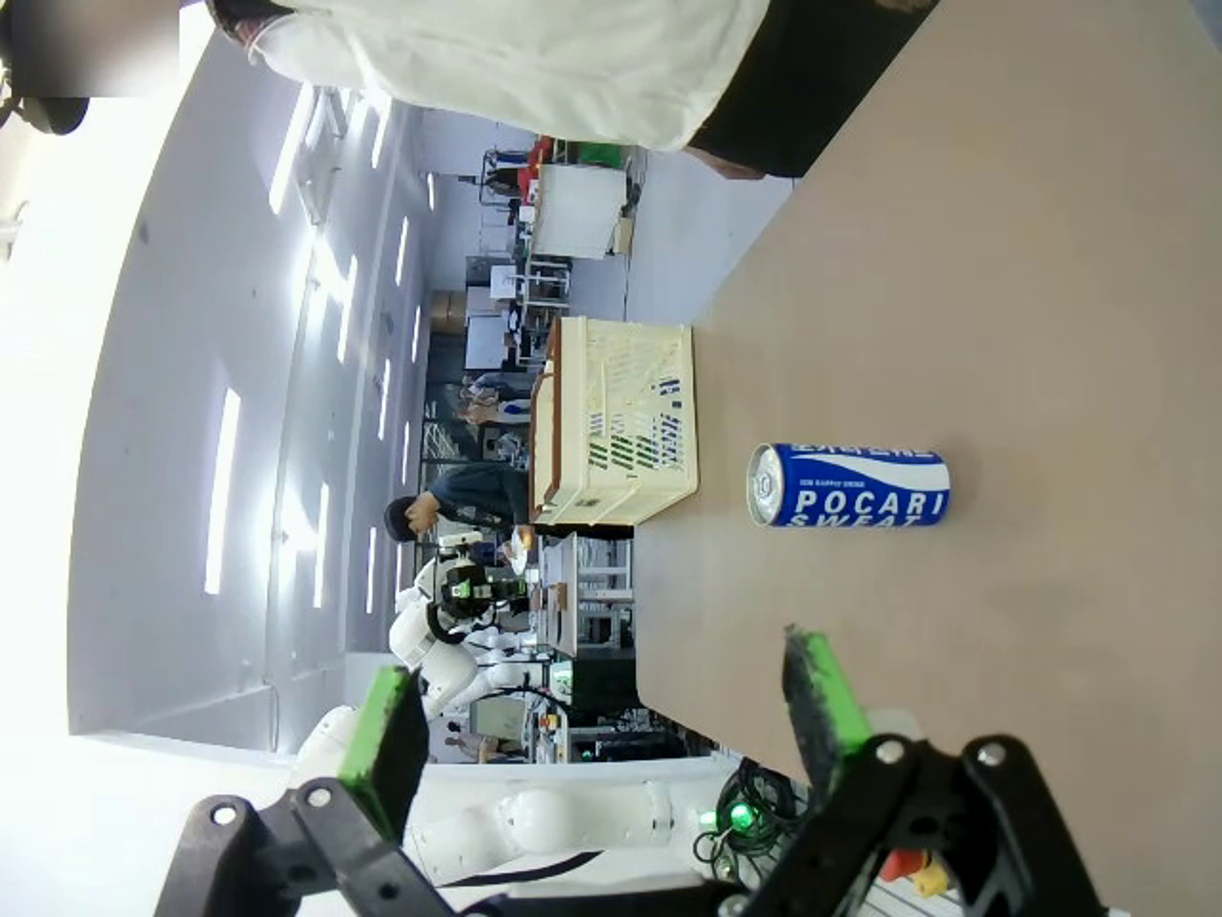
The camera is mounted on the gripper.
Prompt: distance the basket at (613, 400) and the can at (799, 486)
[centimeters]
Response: about 56.7cm

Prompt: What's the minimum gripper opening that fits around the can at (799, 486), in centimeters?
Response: about 5.0cm

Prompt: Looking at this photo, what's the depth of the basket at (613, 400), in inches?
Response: about 37.5in

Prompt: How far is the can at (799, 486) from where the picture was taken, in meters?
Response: about 0.407m

